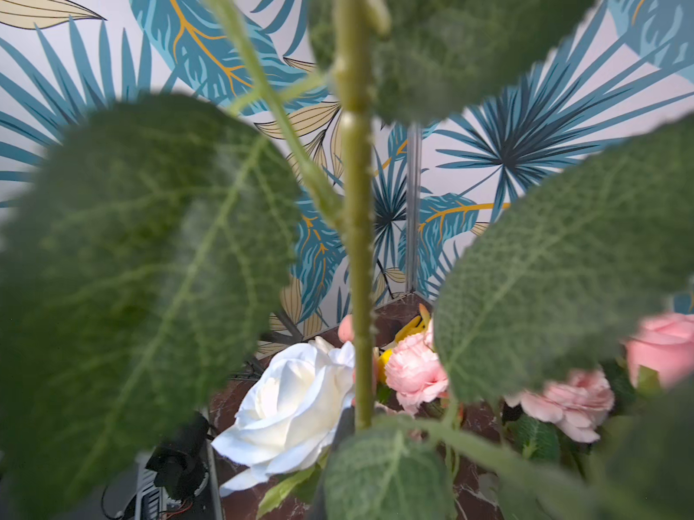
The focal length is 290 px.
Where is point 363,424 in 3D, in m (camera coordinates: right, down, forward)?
(0.005, 0.046, 0.088)

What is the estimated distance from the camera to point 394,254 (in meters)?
1.050

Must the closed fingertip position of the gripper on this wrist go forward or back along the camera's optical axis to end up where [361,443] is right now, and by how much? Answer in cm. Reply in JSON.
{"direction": "back", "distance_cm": 2.8}

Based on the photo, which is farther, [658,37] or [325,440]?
[658,37]

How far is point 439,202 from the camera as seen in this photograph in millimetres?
900

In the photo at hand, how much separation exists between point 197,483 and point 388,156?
33.75 inches

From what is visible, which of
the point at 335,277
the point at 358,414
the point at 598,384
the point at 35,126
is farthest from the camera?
the point at 335,277

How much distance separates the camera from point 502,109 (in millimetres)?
660

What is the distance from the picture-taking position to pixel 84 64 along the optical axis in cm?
53.6

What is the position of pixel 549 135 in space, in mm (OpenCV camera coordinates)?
(426, -244, 589)

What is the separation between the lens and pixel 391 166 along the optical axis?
0.914 metres

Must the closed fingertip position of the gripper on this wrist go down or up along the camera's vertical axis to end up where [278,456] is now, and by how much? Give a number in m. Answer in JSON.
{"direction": "down", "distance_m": 0.044}

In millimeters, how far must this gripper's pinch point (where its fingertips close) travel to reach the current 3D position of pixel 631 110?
675

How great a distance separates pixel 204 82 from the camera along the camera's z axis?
61.9 cm

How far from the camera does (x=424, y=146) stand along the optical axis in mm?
895

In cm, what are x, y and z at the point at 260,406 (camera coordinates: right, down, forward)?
(-4.9, 7.8, 17.2)

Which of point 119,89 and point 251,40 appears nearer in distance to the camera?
point 119,89

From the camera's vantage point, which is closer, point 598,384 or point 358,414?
point 358,414

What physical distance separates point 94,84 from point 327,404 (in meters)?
0.699

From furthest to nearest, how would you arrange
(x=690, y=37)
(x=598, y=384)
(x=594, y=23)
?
(x=594, y=23) → (x=690, y=37) → (x=598, y=384)

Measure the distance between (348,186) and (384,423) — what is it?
2.43 inches

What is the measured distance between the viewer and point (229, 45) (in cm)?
61.6

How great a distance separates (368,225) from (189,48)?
721 mm

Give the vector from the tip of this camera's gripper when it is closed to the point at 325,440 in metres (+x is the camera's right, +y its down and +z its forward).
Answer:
(-0.017, 0.039, 0.059)

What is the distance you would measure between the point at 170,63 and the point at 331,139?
36.9 centimetres

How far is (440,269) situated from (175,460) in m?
0.808

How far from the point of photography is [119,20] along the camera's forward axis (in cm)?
53.5
